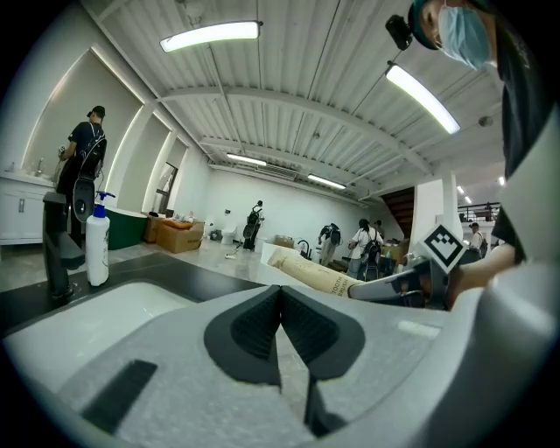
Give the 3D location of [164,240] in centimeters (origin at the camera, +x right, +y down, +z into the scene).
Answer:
(-222.7, 35.6, 206.3)

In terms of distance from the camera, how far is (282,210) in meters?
4.543

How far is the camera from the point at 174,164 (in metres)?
2.953

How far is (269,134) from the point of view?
2761 mm

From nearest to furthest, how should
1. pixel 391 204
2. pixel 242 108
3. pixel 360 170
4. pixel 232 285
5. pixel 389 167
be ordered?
pixel 232 285, pixel 242 108, pixel 389 167, pixel 360 170, pixel 391 204

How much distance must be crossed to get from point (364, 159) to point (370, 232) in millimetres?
1866

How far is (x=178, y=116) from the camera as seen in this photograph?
6.739ft

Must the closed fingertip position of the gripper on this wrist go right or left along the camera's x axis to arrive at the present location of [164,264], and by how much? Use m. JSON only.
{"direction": "left", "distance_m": 0.416}

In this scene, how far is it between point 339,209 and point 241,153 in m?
3.832

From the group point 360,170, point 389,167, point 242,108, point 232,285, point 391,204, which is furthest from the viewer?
point 391,204

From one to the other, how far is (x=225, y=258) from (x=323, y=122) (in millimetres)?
3397

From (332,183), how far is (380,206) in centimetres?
258.8

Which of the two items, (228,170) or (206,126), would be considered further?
(228,170)

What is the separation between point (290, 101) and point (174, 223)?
2883mm

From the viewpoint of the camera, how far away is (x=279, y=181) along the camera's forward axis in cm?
447.0

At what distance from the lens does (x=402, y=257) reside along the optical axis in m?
2.438

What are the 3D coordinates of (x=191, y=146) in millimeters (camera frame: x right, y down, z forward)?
(-2634, -2224, 3158)

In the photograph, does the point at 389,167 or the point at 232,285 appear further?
the point at 389,167

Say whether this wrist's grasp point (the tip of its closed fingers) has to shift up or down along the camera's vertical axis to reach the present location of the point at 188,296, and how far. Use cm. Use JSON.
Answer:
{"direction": "down", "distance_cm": 14.2}

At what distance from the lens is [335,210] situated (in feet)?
15.115

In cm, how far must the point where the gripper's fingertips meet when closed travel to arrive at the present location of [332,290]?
12.7

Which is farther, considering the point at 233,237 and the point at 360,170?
the point at 233,237

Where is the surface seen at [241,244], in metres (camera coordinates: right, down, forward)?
(-1.340, 0.793, 4.456)

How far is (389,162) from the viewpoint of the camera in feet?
7.539

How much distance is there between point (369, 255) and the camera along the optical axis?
1.900m

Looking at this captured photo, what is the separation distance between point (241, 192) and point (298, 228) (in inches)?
93.72

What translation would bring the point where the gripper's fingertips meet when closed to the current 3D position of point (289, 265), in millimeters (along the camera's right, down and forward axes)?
(9, 30, 135)
